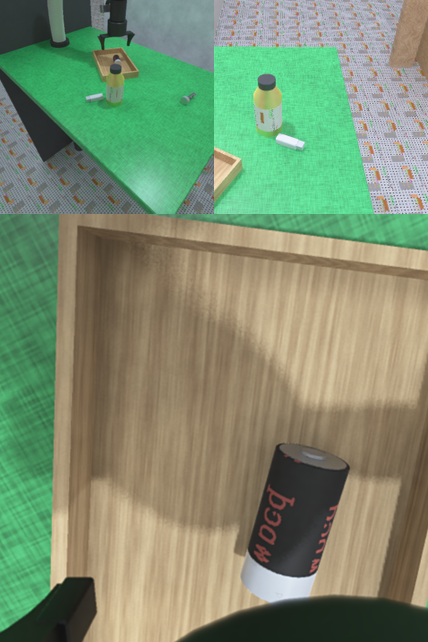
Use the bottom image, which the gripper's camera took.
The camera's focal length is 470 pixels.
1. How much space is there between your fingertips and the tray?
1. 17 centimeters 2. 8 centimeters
2
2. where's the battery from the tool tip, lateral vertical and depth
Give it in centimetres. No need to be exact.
right by 0 centimeters, up by 0 centimeters, forward by 4 centimeters
